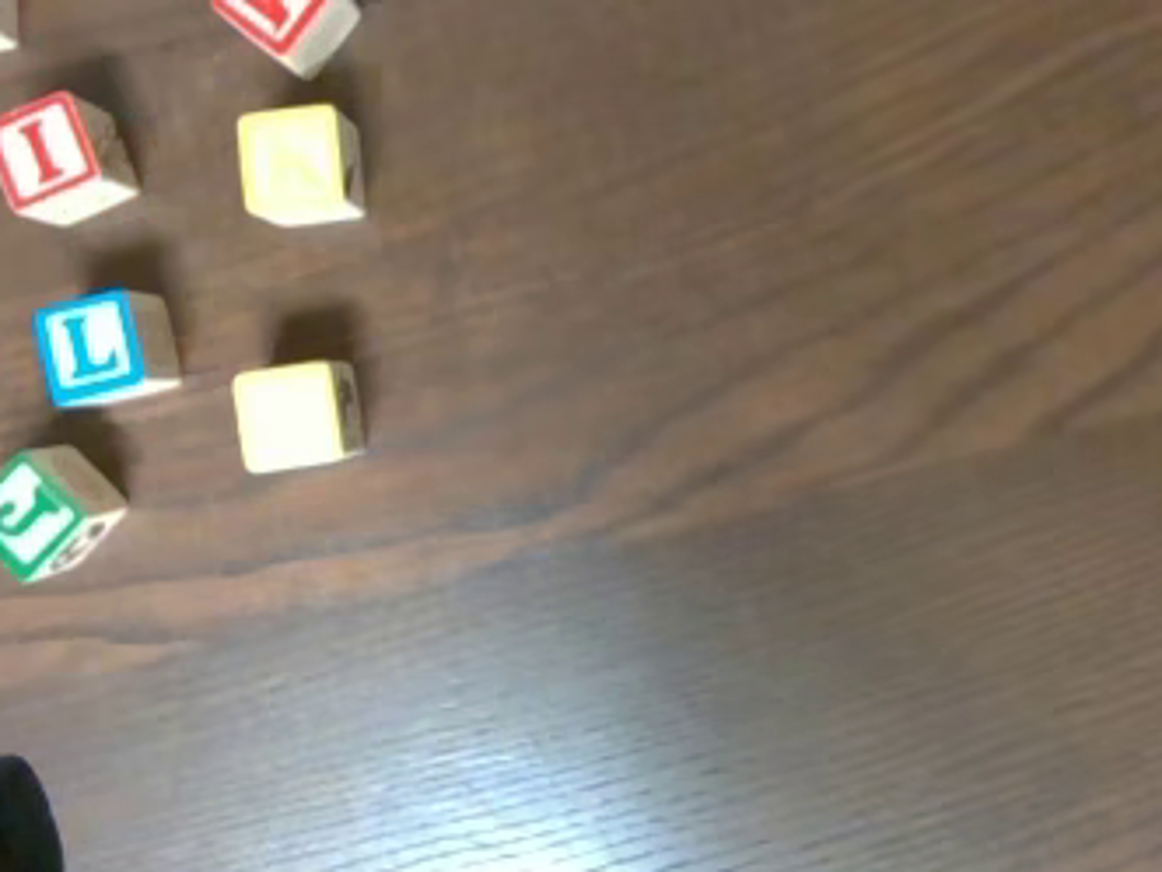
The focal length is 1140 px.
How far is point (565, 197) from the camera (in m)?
0.373
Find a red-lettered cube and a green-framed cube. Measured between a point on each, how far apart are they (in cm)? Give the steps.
Red-lettered cube: at (57, 148), depth: about 34.9 cm
Green-framed cube: at (50, 509), depth: about 35.0 cm
Difference across the image: about 11.1 cm
Depth difference = 35.0 - 34.9 = 0.1 cm
Straight-line distance = sqrt(difference across the image^2 + depth difference^2) = sqrt(11.1^2 + 0.1^2) = 11.1 cm
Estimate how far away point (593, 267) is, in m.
0.373
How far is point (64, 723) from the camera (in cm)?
38.2
